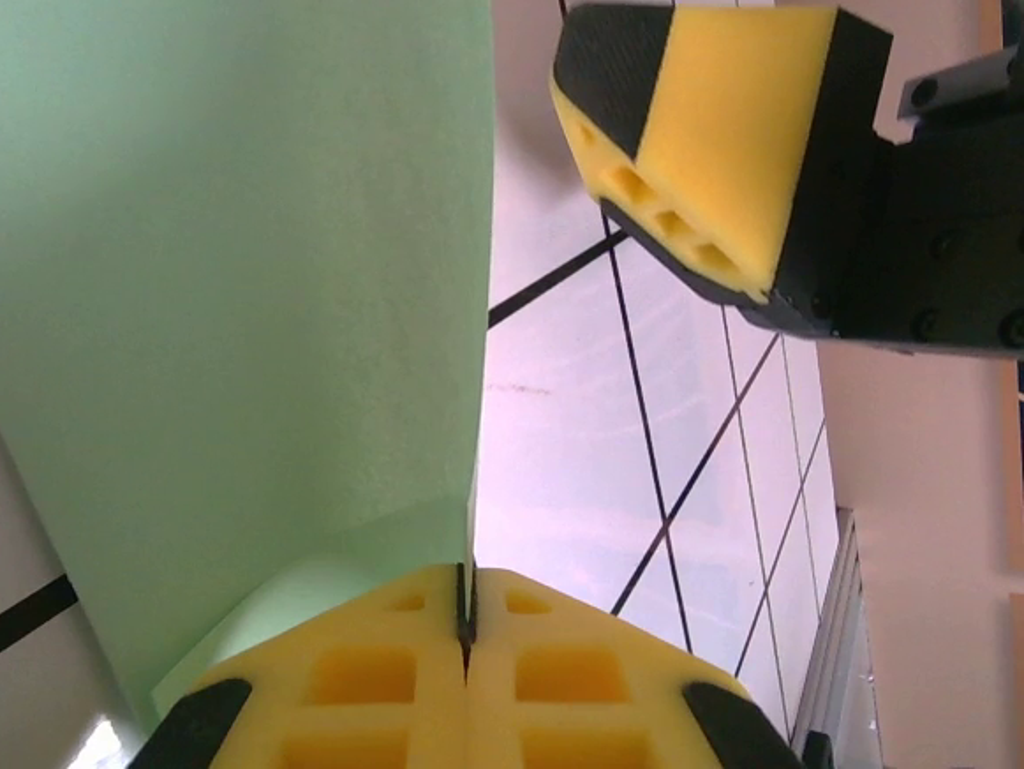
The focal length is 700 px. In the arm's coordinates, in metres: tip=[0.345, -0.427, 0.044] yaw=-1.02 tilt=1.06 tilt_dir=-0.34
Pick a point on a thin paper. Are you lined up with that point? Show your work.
Thin paper: pixel (215, 240)
Going straight down, the gripper lands at: (307, 576)
Error right in the picture ~ -0.021 m
Error up in the picture ~ 0.050 m
Picture right, in the arm's axes = (cos(yaw), sin(yaw)) = (cos(-1.02), sin(-1.02)) = (0.523, -0.852)
Picture up, in the arm's axes = (-sin(yaw), cos(yaw)) = (0.852, 0.523)
Move = error right * picture right + error up * picture up = -0.021 * (0.523, -0.852) + 0.050 * (0.852, 0.523) = (0.032, 0.044) m
Goal = tip + move = (0.345, -0.427) + (0.032, 0.044) = (0.377, -0.383) m
Distance to move = sqrt(0.032**2 + 0.044**2) = 0.054 m
Lined up (within 0.02 m)? 0.054 >= 0.02, so no
